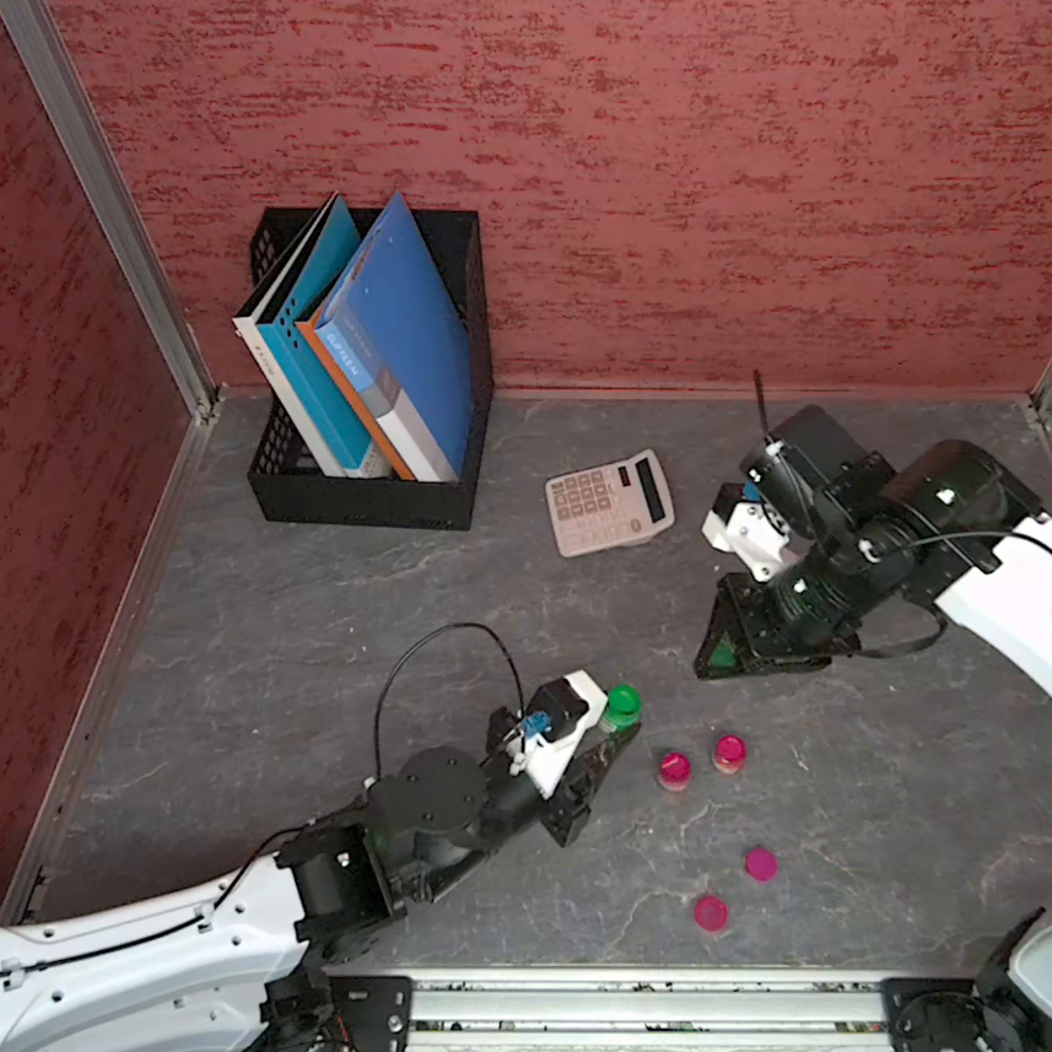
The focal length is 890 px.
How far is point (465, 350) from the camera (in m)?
1.07
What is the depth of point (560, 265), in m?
1.10
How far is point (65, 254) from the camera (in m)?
0.96
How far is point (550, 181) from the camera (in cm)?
101.2
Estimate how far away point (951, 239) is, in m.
1.07
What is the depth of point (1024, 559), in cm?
46.3
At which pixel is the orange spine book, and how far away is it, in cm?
(311, 329), 87.9 cm
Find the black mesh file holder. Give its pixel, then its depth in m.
(287, 469), 1.137 m
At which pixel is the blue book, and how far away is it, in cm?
(399, 333), 106.3 cm
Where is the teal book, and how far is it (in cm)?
(332, 241), 96.3 cm
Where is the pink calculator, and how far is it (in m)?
(608, 506), 1.091 m
